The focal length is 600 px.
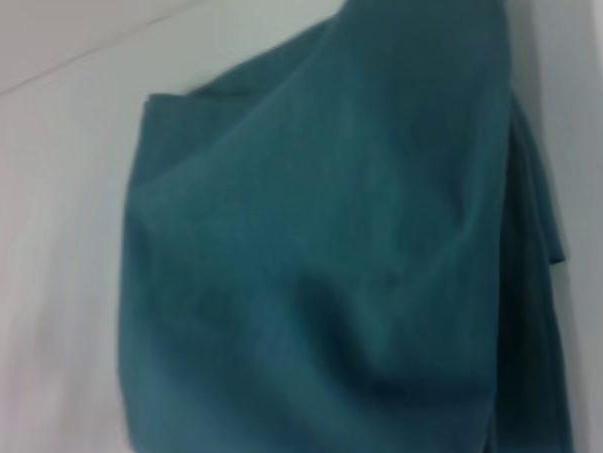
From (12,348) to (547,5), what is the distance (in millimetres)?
467

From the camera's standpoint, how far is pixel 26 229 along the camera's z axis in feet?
1.770

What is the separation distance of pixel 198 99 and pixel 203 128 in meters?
0.025

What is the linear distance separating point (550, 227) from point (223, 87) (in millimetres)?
236

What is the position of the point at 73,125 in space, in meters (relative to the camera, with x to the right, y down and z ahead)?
(-0.194, -0.086, 0.527)

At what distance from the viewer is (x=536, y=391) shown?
0.244m

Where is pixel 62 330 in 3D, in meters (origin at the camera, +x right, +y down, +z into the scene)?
(-0.181, 0.079, 0.469)

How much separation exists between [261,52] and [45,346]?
281 mm

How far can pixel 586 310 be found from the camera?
23.9 centimetres

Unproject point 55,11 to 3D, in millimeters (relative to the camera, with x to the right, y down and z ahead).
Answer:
(-237, -207, 595)

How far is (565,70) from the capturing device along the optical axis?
0.266 m

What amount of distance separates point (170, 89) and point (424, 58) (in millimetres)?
228

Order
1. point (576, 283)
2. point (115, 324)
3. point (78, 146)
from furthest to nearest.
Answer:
point (78, 146) → point (115, 324) → point (576, 283)

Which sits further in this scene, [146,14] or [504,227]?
[146,14]

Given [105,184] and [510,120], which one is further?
[105,184]

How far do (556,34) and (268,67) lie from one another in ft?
0.563

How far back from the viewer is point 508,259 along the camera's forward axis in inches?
10.28

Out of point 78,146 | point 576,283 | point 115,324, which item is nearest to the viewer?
point 576,283

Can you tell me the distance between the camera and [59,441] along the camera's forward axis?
1.448 ft

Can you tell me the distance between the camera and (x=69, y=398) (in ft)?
1.460

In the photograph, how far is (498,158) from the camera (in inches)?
10.33

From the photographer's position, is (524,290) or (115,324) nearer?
(524,290)

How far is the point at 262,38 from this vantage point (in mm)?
397
